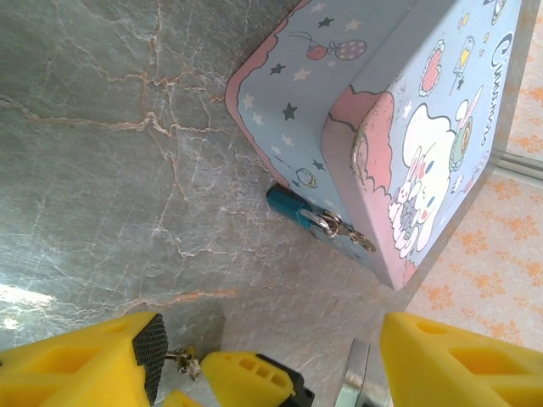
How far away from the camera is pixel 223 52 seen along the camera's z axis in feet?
0.476

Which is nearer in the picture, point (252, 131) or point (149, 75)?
point (149, 75)

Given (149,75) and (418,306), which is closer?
(149,75)

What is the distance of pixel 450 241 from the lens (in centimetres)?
73.0

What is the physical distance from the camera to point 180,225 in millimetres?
169

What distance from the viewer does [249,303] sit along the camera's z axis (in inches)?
9.64

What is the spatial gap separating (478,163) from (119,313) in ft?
0.816

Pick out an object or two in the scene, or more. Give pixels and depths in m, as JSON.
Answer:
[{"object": "padlock", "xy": [293, 206], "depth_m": 0.193}, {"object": "tin", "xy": [338, 103], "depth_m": 0.114}]

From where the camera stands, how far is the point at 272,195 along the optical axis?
0.203 meters

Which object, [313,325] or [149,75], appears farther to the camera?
[313,325]

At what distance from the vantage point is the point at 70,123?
115 millimetres

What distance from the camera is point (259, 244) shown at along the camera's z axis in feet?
0.730

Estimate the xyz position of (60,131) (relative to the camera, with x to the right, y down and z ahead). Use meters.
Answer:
(-0.071, -0.025, 0.114)

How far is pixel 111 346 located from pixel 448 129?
0.166 metres

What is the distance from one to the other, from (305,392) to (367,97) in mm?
202

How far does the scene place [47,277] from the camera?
0.434 feet

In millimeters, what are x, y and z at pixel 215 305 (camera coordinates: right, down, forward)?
(-34, 66, 217)

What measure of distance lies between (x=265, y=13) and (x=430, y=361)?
15.0 cm
